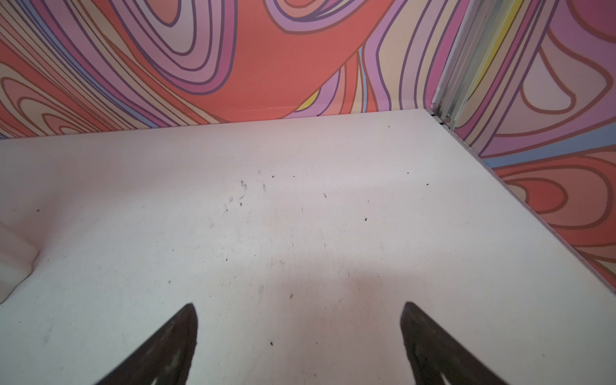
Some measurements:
Question: Is the distance from the camera to the point at (173, 269) smaller than the distance from the camera to the point at (290, 319)?
(1) Yes
(2) No
Answer: 2

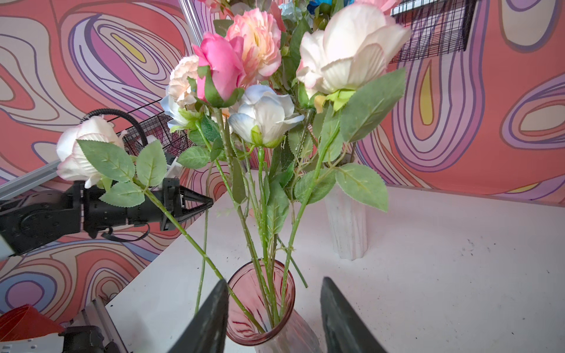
Question: Is the distance from the camera to the point at (166, 190) smaller than the distance from the camera to the point at (127, 71)?
(1) Yes
(2) No
Answer: 1

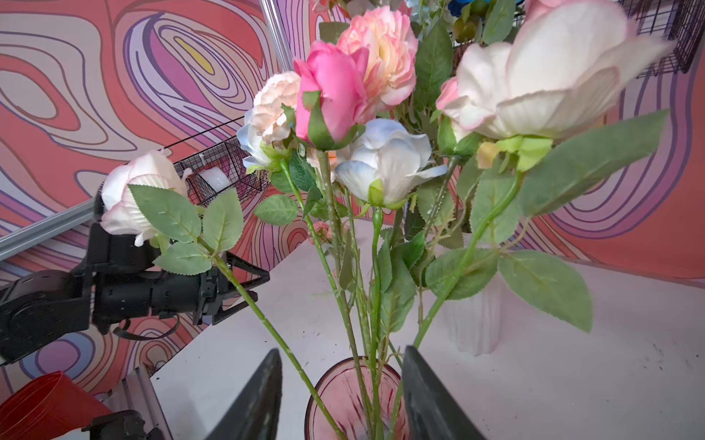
Question: Is the distance from the camera to the point at (274, 388) smaller than the distance from the camera to the point at (401, 149)?
(1) No
(2) Yes
Answer: 2

